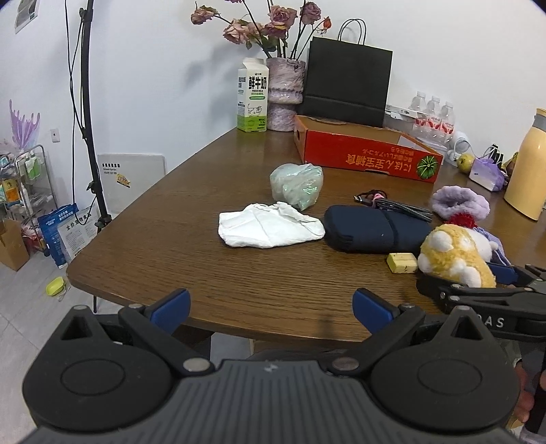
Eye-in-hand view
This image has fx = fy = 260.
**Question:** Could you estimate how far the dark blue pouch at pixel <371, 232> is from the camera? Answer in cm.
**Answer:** 25.4 cm

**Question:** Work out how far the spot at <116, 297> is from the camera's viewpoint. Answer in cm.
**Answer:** 18.7 cm

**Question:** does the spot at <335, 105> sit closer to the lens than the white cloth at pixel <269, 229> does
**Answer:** Nope

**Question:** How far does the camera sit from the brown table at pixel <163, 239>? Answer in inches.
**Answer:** 10.3 in

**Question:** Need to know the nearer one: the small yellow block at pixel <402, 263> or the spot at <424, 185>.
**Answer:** The small yellow block at pixel <402, 263>

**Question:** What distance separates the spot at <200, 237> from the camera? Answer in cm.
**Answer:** 26.9 cm

